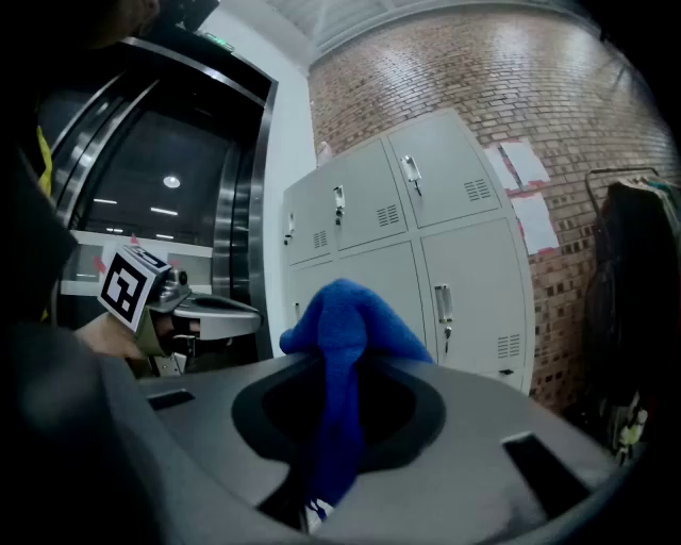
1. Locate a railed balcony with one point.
Can't see any railed balcony.
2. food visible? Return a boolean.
False
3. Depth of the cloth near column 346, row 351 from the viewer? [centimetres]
8
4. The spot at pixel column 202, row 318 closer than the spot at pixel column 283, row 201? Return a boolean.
True
